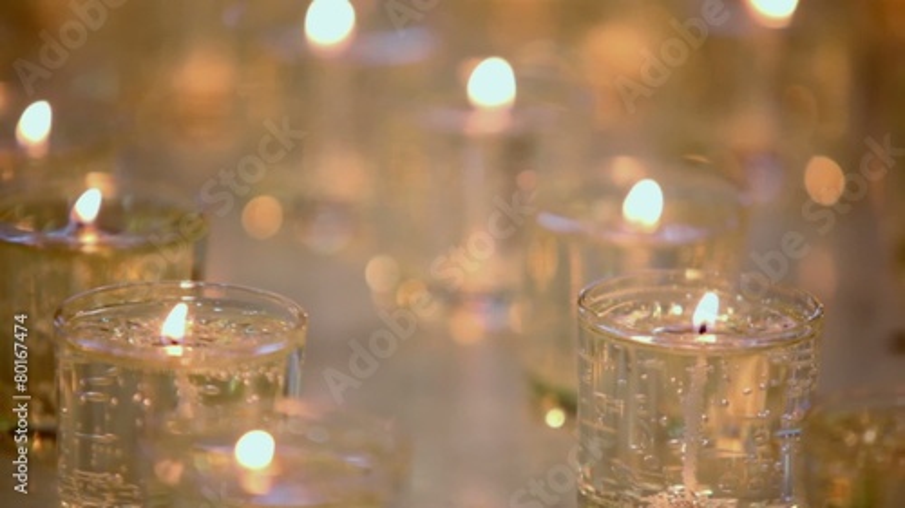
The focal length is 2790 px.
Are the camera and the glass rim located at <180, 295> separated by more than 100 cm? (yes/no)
no

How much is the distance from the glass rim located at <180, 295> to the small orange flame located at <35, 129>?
approx. 14.0 cm

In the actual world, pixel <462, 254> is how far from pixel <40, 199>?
approx. 14.6 cm

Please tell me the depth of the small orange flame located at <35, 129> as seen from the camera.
approx. 74.8 cm

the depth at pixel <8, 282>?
approx. 64.1 cm

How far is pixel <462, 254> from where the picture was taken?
approx. 78.1 cm

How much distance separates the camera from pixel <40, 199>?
approx. 67.8 cm

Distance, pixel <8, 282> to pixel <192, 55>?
approx. 36.2 cm

